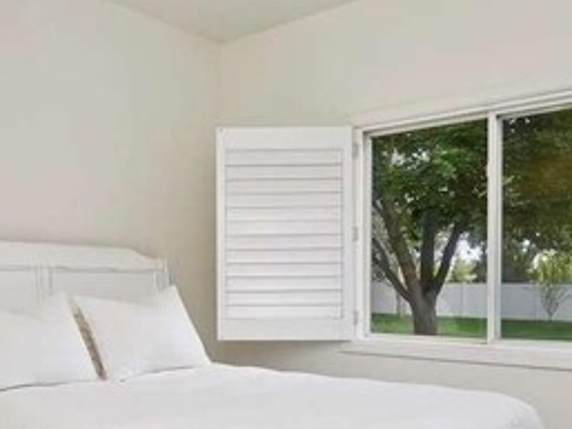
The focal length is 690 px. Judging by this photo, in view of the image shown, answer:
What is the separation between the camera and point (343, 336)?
3737 millimetres

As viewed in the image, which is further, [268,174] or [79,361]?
[268,174]

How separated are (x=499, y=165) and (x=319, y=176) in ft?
3.09

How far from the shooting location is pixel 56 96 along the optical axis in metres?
3.54

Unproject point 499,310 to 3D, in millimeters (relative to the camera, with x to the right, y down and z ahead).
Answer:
(1036, 476, 3364)

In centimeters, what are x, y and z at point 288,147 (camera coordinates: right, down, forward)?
(1, -35, 388)

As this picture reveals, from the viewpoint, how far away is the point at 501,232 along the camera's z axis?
11.3ft

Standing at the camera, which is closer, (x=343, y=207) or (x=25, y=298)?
(x=25, y=298)

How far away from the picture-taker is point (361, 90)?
12.7ft

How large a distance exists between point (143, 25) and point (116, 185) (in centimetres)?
95

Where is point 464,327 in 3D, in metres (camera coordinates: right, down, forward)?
(0.92, 0.60, 3.55)

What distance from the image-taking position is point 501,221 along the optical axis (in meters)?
3.44

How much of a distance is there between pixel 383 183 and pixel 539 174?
894 mm

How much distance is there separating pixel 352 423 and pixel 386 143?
7.55 feet

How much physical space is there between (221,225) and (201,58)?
1199 millimetres

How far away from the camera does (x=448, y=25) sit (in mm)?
3564

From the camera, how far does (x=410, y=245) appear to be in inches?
151

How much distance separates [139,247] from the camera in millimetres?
3907

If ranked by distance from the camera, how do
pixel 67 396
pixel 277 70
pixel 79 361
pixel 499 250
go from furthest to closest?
pixel 277 70 → pixel 499 250 → pixel 79 361 → pixel 67 396

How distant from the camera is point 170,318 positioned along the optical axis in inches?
127

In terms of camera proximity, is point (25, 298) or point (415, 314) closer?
point (25, 298)

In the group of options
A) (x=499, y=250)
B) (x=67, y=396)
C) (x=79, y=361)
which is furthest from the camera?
(x=499, y=250)

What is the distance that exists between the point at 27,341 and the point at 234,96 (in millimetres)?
2316
